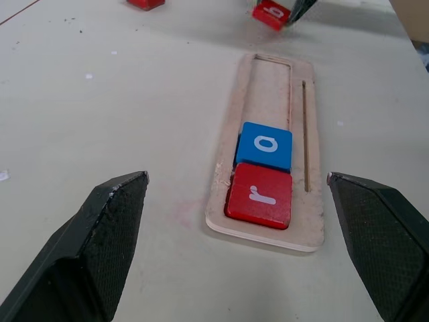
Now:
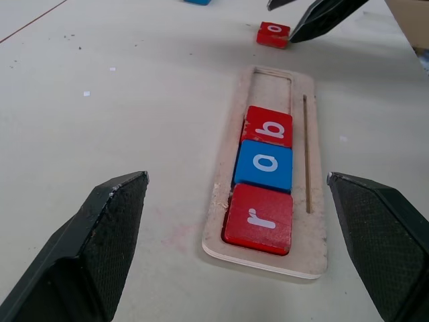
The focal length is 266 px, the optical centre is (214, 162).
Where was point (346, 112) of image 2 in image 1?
[343, 98]
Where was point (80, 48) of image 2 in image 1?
[80, 32]
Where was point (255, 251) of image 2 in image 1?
[256, 225]
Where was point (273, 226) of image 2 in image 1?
[274, 202]
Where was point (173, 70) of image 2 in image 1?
[175, 54]
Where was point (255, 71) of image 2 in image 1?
[255, 57]
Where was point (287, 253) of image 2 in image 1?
[286, 227]
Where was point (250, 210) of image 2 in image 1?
[251, 187]
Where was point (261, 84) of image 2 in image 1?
[261, 69]
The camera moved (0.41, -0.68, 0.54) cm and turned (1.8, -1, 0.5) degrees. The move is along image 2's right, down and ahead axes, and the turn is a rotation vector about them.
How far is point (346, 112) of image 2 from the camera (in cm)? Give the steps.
In image 1: (343, 98)
Lens distortion: small
Corrected for the turn = (343, 98) rotated by (-1.8, 1, -0.5) degrees = (347, 105)
Disparity in y = 105 - 112 = -7 px, too small to triangulate
Depth ≈ 20.7 cm
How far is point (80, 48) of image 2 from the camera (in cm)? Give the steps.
In image 1: (80, 32)
Lens distortion: small
Corrected for the turn = (80, 32) rotated by (-1.8, 1, -0.5) degrees = (87, 44)
Disparity in x = 87 - 80 = 7 px, too small to triangulate
Depth ≈ 23.5 cm
